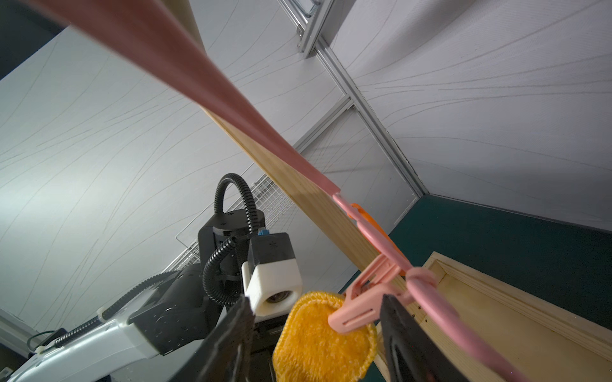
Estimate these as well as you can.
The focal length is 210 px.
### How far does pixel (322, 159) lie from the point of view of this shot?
66.5 centimeters

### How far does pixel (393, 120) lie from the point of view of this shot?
59.2 centimeters

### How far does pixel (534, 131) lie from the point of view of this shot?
33.3 centimeters

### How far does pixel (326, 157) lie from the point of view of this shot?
66.7 centimeters

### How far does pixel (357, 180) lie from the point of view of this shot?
69.9 centimeters

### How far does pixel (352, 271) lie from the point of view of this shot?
73.1 centimeters

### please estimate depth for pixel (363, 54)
51.0 centimeters

